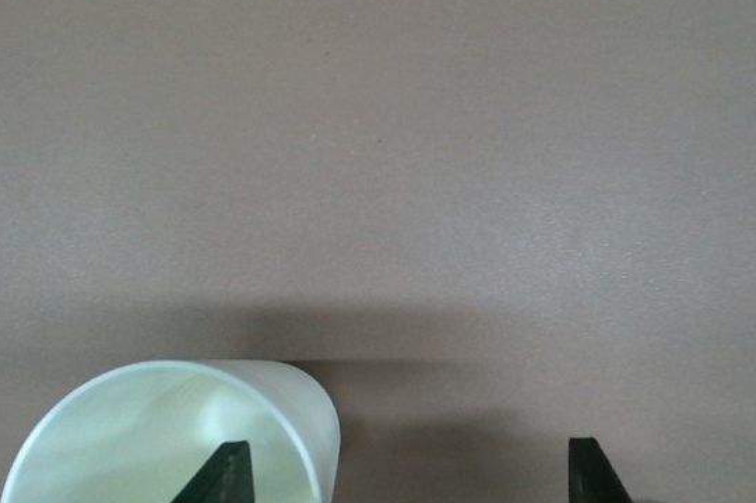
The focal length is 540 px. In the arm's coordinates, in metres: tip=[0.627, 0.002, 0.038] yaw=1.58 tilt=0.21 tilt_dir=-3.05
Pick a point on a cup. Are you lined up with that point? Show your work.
Cup: at (118, 447)
Where the gripper would land: (419, 416)
Gap right in the image: about -0.088 m
Gap up in the image: about 0.001 m
Image right, in the arm's axes = (cos(yaw), sin(yaw)) = (cos(1.58), sin(1.58)) = (-0.009, 1.000)
Image up, in the arm's axes = (-sin(yaw), cos(yaw)) = (-1.000, -0.009)
Move = gap right * image right + gap up * image up = -0.088 * (-0.009, 1.000) + 0.001 * (-1.000, -0.009) = (0.000, -0.088) m
New position = tip + move = (0.627, 0.002) + (0.000, -0.088) = (0.627, -0.086) m
Length of the move = sqrt(0.000^2 + (-0.088)^2) = 0.088 m
Lined up (within 0.02 m)? 0.088 >= 0.02, so no
